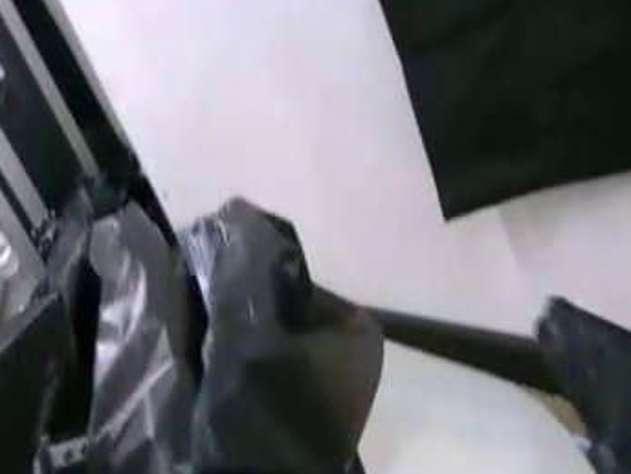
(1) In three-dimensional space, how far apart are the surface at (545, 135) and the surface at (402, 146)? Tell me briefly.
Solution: Roughly 16.4 cm in a straight line.
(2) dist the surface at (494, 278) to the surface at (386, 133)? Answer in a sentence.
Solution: I get 15.5 cm.
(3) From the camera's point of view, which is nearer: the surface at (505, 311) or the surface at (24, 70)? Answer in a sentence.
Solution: The surface at (505, 311) is nearer the lens.
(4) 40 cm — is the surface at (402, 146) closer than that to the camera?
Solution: No.
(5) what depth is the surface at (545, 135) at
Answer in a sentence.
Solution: It's roughly 48.0 cm from the lens.
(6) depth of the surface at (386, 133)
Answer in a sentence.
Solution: The camera is 62.4 cm from the surface at (386, 133).
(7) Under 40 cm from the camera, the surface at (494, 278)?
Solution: No.
